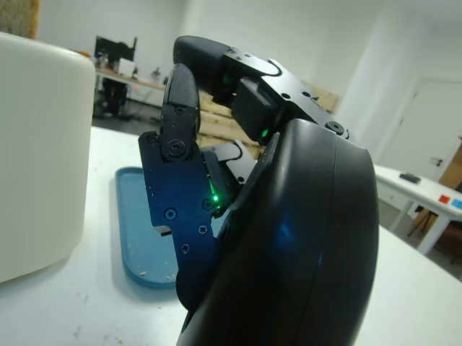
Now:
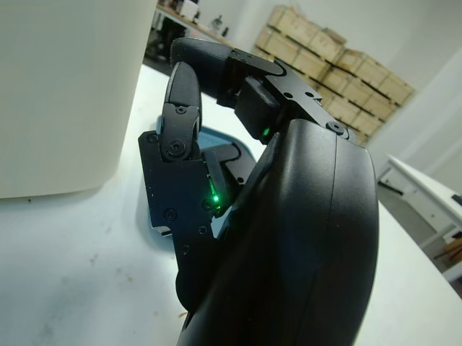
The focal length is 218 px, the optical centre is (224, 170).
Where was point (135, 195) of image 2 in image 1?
[107, 259]
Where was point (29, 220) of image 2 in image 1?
[0, 310]
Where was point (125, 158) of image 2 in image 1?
[89, 223]
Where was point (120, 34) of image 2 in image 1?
[66, 109]
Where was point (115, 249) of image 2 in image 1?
[97, 316]
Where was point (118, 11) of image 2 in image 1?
[62, 91]
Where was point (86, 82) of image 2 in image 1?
[40, 157]
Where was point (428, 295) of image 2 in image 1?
[405, 268]
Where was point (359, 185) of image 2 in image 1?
on the gripper
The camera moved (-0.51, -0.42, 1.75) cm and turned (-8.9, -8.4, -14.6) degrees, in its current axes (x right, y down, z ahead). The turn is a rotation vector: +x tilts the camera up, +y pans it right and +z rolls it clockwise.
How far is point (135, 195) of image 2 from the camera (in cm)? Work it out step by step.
Same point in image 1: (107, 259)
Lens distortion: small
With the camera's turn undone = (107, 259) rotated by (8.9, 8.4, 14.6) degrees = (136, 193)
Disparity in y = 193 - 195 = -2 px, too small to triangulate
Depth by eye: about 23.0 cm
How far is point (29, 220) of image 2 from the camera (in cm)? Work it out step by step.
Same point in image 1: (0, 310)
Lens distortion: too large to triangulate
Depth by eye: about 16.6 cm
